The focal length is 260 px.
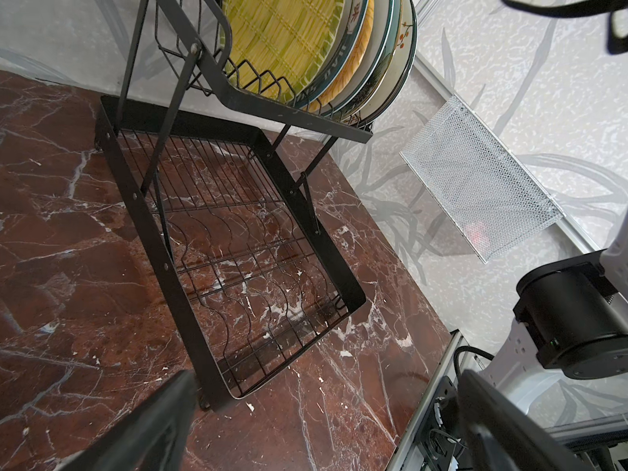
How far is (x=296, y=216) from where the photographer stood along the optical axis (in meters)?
0.548

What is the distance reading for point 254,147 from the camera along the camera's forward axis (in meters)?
0.596

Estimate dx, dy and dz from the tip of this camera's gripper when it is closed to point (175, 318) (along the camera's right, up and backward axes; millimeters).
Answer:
(-159, -37, -208)

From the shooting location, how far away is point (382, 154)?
0.857 meters

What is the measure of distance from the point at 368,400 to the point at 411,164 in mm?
536

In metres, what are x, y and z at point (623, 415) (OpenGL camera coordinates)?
(0.696, -0.380, -0.560)

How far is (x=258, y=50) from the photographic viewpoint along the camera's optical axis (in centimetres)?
31.5

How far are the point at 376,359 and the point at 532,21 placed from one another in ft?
2.605

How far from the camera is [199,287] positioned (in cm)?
37.4

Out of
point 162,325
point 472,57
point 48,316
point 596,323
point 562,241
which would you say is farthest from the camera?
point 472,57

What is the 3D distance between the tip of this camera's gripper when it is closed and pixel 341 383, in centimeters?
37.3

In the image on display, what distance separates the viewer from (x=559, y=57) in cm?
56.5

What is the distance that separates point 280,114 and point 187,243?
9.51 inches

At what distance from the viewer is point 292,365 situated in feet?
1.281

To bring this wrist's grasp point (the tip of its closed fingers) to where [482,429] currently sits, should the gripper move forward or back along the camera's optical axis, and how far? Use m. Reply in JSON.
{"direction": "back", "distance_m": 0.018}

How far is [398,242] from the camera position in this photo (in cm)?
85.5

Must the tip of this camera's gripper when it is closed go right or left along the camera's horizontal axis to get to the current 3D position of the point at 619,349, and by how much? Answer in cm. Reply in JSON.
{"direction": "right", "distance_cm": 26.6}

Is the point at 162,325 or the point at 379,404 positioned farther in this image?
the point at 379,404

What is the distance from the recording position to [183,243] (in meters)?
0.398

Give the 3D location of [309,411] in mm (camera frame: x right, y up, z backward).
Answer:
(-6, -229, -369)

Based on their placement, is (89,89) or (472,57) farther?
(472,57)

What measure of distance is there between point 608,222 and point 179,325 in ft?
2.755

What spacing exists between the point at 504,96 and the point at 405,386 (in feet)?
2.241

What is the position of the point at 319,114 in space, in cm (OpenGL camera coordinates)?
(0.7, 13.4, -31.0)

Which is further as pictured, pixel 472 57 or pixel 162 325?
pixel 472 57

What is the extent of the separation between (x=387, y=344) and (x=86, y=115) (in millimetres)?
645

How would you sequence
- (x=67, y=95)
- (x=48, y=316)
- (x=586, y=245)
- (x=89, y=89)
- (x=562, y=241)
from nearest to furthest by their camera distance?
(x=48, y=316)
(x=67, y=95)
(x=89, y=89)
(x=586, y=245)
(x=562, y=241)
